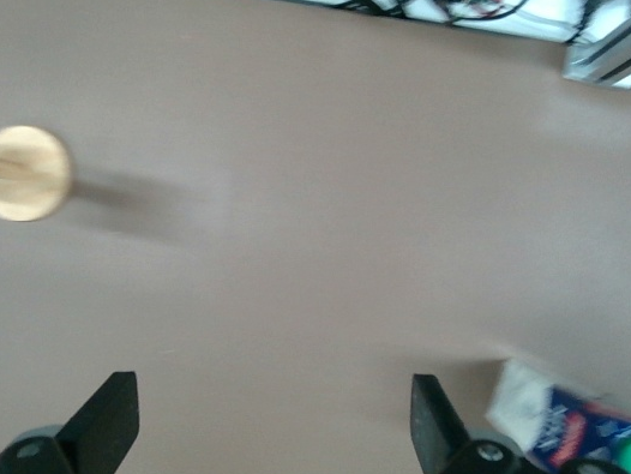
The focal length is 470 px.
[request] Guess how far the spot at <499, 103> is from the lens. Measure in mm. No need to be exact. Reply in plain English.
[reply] The spot at <499, 103> lies at roughly 566 millimetres from the camera.
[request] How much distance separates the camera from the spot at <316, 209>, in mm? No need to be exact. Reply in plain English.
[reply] The spot at <316, 209> is at a depth of 575 millimetres.
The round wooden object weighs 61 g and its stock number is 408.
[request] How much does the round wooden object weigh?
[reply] The round wooden object weighs 61 g.
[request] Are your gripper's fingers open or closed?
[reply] Open, spread wide apart
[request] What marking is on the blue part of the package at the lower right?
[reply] Red and white printing
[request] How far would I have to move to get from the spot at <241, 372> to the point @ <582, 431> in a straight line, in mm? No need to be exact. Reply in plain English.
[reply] As the crow flies, the spot at <241, 372> to the point @ <582, 431> is 375 millimetres.
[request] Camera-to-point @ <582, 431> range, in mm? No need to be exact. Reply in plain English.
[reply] The estimated depth of the point @ <582, 431> from the camera is 475 millimetres.
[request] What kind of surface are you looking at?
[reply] It is a plain, smooth, beige-grey surface like a tabletop.
